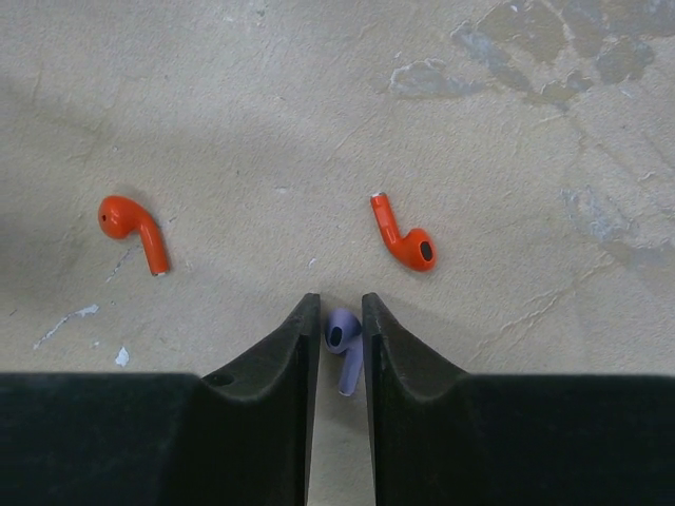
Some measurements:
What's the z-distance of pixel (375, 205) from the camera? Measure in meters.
I'd estimate 0.146 meters.
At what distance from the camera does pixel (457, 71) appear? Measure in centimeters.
14.6 centimeters.
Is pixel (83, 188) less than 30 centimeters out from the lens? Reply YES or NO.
YES.
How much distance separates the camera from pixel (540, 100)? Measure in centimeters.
I'd say 14.6 centimeters.
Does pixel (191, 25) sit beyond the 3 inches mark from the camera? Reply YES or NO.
YES.
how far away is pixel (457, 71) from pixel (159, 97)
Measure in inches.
Best guess: 4.2 inches.
